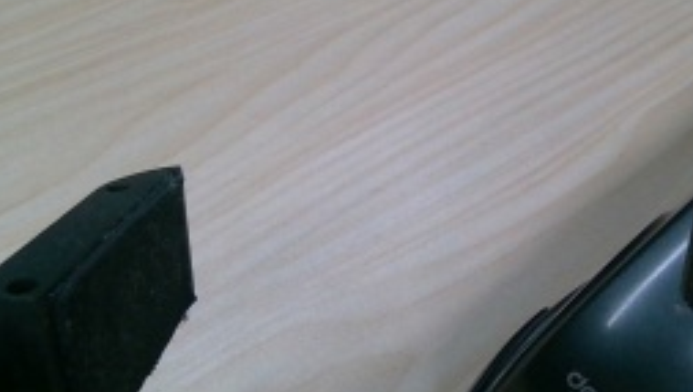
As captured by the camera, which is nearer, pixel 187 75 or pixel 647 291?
pixel 647 291

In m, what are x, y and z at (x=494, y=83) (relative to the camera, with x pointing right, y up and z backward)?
(0.063, 0.048, -0.248)

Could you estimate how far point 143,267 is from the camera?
8.5 cm

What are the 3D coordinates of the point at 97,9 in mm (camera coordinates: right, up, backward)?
(-106, 80, -265)

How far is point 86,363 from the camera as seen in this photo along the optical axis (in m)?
0.07

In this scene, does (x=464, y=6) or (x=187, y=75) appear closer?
(x=187, y=75)

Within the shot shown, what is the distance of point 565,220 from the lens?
21.4cm

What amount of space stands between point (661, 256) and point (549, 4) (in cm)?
17.1

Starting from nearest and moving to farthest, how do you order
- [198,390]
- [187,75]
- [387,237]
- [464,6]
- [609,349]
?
[609,349] < [198,390] < [387,237] < [187,75] < [464,6]

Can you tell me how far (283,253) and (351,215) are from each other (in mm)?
28

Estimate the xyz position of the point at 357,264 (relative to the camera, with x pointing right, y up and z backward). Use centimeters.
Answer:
(0.4, -2.3, -20.4)

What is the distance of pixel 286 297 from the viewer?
0.20m

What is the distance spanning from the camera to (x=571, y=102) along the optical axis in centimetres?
24.3

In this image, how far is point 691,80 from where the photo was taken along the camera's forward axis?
252 mm

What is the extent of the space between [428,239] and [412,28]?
10.5cm

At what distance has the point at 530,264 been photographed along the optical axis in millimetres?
205

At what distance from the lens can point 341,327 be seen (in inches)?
7.58

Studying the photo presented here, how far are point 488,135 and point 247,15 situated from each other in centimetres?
11.8

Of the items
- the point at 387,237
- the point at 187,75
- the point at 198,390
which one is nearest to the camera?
the point at 198,390

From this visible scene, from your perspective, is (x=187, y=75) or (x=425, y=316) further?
(x=187, y=75)

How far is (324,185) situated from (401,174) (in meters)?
0.03

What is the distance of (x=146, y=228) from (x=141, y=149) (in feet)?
0.49

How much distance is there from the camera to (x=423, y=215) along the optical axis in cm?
21.4
